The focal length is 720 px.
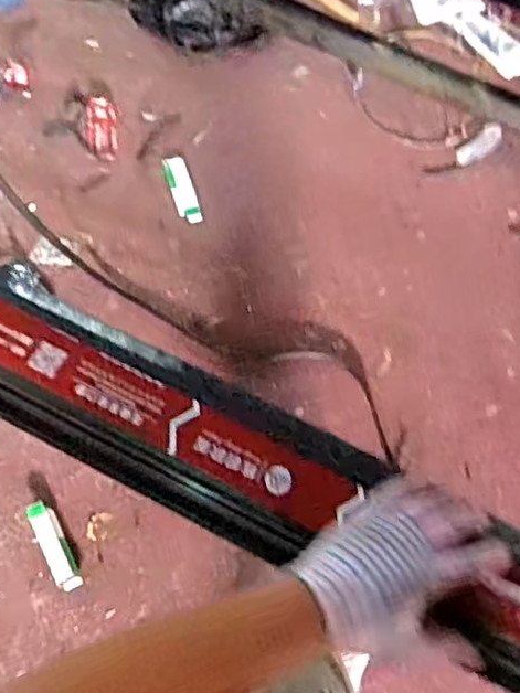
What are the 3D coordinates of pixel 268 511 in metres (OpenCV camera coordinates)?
(0.008, 0.139, 0.601)

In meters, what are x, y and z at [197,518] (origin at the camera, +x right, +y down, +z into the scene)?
(-0.058, 0.159, 0.661)

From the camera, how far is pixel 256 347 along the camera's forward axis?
1.745 metres

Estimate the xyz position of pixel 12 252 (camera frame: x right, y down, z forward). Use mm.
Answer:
(-616, -234, 1837)

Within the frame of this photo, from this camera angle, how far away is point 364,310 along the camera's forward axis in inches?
72.97

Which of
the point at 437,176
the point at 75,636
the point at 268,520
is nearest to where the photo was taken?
the point at 268,520

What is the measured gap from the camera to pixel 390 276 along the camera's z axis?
1828 mm

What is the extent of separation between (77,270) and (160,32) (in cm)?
76.8

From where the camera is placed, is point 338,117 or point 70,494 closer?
point 70,494

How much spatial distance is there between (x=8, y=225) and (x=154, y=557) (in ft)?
3.013

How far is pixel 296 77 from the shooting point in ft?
6.759

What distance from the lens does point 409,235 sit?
1.928m

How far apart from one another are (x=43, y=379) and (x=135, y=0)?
1.775 m

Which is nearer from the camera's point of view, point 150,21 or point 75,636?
point 75,636

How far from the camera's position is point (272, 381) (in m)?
1.697

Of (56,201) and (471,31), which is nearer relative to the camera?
(56,201)

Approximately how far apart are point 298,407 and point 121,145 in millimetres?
863

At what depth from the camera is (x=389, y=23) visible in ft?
7.263

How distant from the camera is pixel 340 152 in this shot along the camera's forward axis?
2032 millimetres

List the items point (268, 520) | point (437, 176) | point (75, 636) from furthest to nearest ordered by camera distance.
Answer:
1. point (437, 176)
2. point (75, 636)
3. point (268, 520)

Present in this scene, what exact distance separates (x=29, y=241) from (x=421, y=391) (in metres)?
1.030

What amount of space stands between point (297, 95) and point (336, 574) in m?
1.777

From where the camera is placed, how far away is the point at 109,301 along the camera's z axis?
1.759 meters
